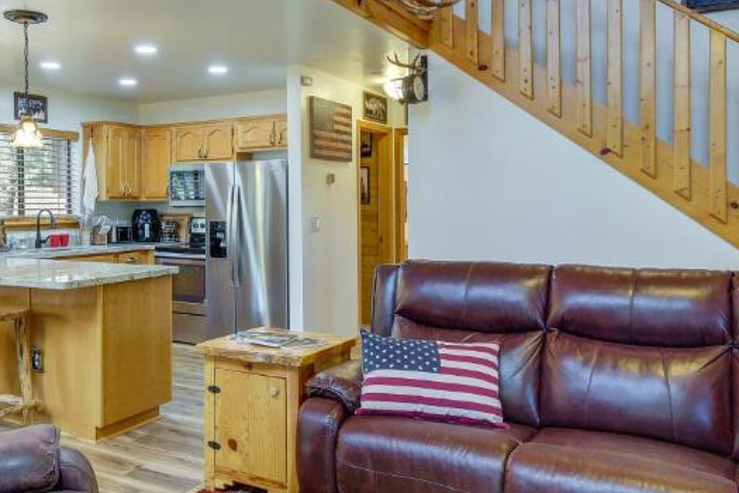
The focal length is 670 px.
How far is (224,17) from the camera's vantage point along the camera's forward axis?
3.84m

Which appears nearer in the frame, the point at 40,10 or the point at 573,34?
the point at 40,10

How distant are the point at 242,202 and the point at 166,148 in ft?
5.32

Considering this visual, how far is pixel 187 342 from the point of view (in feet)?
19.9

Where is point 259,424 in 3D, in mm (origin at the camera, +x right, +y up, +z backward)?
(-471, -740, -2805)

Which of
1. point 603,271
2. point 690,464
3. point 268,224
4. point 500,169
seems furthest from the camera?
point 268,224

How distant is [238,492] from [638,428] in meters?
1.59

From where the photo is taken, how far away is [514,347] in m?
2.90

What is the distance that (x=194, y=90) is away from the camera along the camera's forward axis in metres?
6.34

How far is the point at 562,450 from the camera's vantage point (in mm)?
2351

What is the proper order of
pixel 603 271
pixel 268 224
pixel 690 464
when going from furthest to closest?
pixel 268 224 → pixel 603 271 → pixel 690 464

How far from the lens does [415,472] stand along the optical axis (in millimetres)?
2405

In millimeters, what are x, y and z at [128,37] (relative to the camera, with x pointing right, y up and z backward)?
(-1592, 1382, -4195)

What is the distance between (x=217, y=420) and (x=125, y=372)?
1106 millimetres

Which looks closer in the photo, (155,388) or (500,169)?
(155,388)

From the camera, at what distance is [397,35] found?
4.47 meters

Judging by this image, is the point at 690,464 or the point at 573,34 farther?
the point at 573,34

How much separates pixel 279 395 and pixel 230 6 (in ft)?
7.08

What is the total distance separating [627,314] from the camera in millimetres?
2828

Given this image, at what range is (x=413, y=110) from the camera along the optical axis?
494cm

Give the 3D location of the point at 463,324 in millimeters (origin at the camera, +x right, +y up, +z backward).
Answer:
(374, -328, -3015)

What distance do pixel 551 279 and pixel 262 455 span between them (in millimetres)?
1399

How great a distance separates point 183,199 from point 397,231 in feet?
7.48
